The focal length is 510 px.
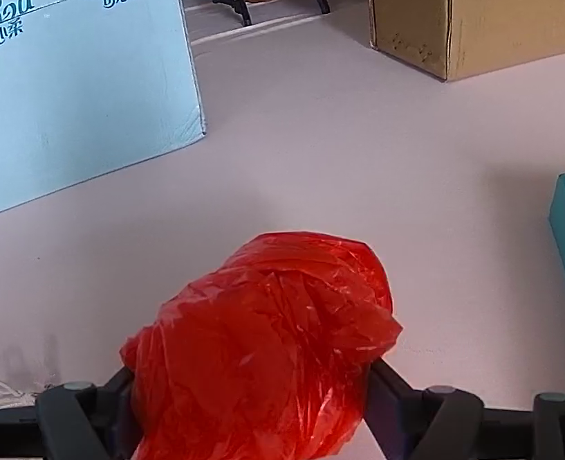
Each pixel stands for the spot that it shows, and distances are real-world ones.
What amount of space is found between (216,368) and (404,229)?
7.93 inches

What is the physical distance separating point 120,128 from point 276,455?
304mm

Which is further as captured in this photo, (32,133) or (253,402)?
(32,133)

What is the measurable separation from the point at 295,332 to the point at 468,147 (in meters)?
0.282

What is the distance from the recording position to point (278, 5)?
70.4 centimetres

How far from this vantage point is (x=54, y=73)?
0.312 m

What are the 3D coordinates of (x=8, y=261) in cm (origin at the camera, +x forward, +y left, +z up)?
(30.3, 17.9, -2.0)

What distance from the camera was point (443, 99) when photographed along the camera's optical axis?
0.415m

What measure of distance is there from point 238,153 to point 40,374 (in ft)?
0.699

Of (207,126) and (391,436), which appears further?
(207,126)

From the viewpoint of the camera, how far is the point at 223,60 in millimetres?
536

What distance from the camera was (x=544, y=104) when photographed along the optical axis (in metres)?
0.397

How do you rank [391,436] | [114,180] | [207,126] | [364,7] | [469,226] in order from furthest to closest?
[364,7]
[207,126]
[114,180]
[469,226]
[391,436]

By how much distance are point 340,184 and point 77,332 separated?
184 mm

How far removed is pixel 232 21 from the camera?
659 millimetres

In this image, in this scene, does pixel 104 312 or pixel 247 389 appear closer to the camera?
pixel 247 389

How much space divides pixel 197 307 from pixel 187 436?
30mm

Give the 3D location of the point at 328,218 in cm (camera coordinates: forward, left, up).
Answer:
(30.4, -2.7, 0.7)

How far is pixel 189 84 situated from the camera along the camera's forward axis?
0.362m

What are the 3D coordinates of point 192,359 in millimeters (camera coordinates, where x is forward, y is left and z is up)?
(108, 19, -28)

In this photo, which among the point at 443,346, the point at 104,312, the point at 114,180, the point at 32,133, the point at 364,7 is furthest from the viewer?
the point at 364,7

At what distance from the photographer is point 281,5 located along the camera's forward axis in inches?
27.61

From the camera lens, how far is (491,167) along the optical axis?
328 mm
